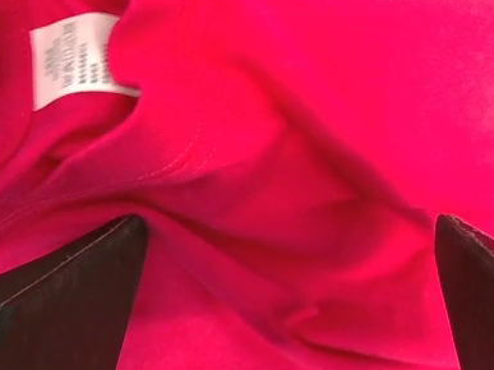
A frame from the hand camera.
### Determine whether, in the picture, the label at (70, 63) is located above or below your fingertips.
The label at (70, 63) appears above the fingertips in the picture.

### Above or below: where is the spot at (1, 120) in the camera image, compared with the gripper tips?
In the camera image, the spot at (1, 120) is above the gripper tips.

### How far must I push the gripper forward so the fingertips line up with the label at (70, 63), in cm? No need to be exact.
That'd be 2 cm.

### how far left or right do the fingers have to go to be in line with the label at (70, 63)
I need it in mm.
About 56 mm left, I think.

